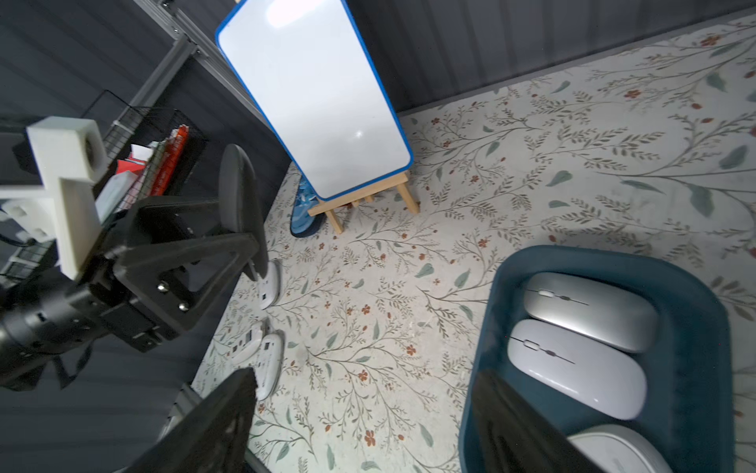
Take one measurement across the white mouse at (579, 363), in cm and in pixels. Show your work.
True span ≈ 5.6 cm
Edge pixels: (565, 394), (591, 339)
Span in the image = √((591 - 565)² + (394 - 339)²) = 61 px
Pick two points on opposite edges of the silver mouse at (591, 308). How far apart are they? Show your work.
True span ≈ 5.5 cm
Edge pixels: (582, 334), (601, 282)
Span in the image = √((601 - 582)² + (334 - 282)²) = 55 px
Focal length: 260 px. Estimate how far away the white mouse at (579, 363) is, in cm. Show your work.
Distance from the camera = focal length × true span / span in the image = 260 × 5.6 / 61 = 23.9 cm
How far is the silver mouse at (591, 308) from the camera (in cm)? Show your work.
Distance from the camera = focal length × true span / span in the image = 260 × 5.5 / 55 = 26.0 cm
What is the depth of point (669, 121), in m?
0.327
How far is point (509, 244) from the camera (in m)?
0.373
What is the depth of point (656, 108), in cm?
34.1
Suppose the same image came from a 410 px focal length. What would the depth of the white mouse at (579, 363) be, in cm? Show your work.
Distance from the camera = focal length × true span / span in the image = 410 × 5.6 / 61 = 37.6 cm
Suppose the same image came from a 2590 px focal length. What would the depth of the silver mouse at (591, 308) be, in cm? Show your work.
Distance from the camera = focal length × true span / span in the image = 2590 × 5.5 / 55 = 259.0 cm
